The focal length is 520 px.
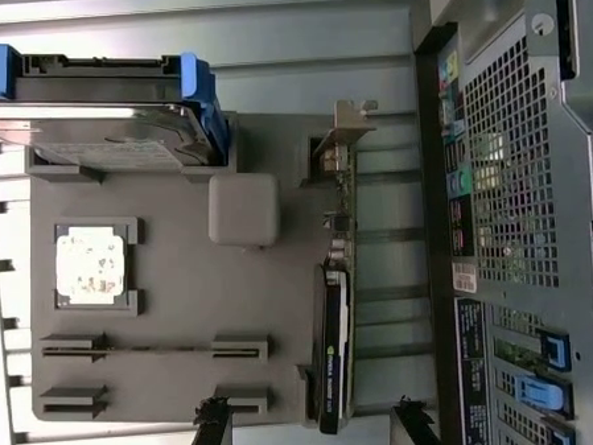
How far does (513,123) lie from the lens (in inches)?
9.90

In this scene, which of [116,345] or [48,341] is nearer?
[48,341]

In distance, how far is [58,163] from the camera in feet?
1.008

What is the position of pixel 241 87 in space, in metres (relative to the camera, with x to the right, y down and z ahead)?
(-0.038, -0.091, 0.362)

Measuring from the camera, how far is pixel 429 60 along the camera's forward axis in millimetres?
348

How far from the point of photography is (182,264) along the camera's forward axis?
346mm

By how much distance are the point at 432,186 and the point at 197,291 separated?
0.170m

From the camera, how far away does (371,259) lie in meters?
0.359

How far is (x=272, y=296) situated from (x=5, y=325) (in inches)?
7.33

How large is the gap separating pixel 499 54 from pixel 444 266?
13.7cm

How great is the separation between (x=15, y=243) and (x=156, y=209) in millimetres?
102

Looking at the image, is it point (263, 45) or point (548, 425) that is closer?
point (548, 425)

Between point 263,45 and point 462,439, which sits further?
point 263,45

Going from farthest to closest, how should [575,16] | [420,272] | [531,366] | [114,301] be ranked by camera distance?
[420,272] → [114,301] → [531,366] → [575,16]

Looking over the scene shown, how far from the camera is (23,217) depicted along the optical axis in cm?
35.2

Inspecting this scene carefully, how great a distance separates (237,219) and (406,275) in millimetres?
182

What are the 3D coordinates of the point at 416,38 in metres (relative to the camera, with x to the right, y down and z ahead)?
(0.077, -0.117, 0.345)

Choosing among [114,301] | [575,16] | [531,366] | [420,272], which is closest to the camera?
[575,16]

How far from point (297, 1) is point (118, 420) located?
31.0 cm

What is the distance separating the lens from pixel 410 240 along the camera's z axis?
360mm

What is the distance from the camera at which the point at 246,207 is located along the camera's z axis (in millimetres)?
211

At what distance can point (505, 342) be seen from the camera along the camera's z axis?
1.052 ft

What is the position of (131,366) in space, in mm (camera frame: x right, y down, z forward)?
(-111, 97, 340)
